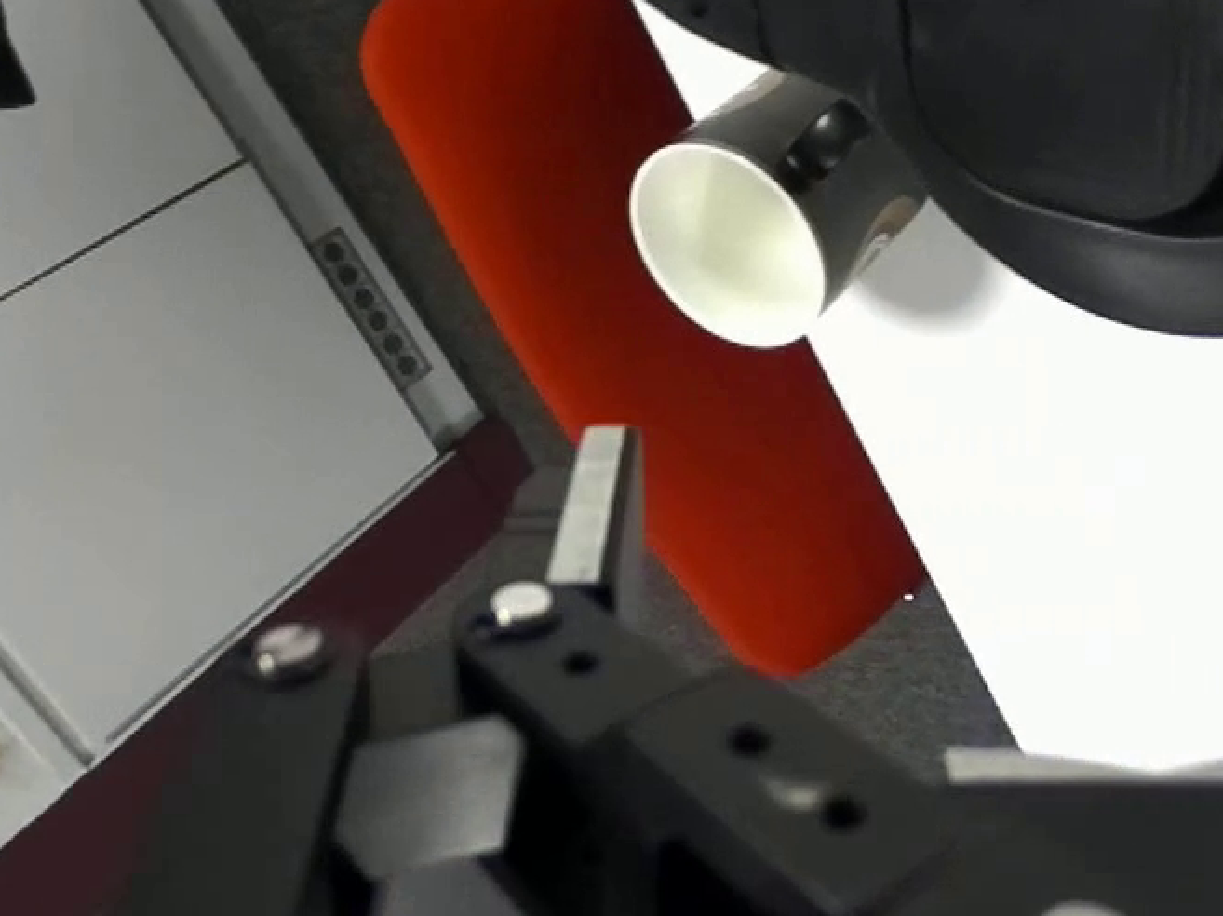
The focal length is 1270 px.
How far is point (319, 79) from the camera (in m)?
2.038
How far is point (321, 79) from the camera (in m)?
2.031
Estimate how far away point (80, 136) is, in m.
1.877
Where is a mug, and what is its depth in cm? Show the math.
Location: (803, 194)
Edge pixels: (689, 129), (846, 286)
Size in pixels = sqrt((846 - 689)^2 + (286 - 129)^2) = 222 px
Physical size ≈ 8.1 cm
Distance from the camera = focal length * physical size / size in pixels = 1270 * 8.1 / 222 = 46.3 cm
